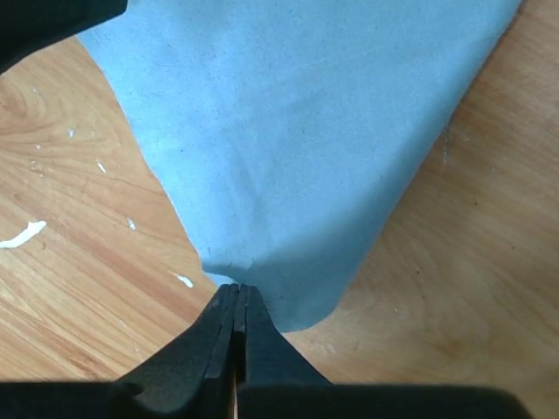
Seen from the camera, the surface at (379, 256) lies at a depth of 14.1 centimeters.
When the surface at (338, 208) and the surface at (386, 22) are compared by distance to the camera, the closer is the surface at (386, 22).
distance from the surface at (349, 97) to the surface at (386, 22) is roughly 1.9 centimeters
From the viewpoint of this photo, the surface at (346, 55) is 12.0 centimeters away.
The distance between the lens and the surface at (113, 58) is 14.0 centimeters.
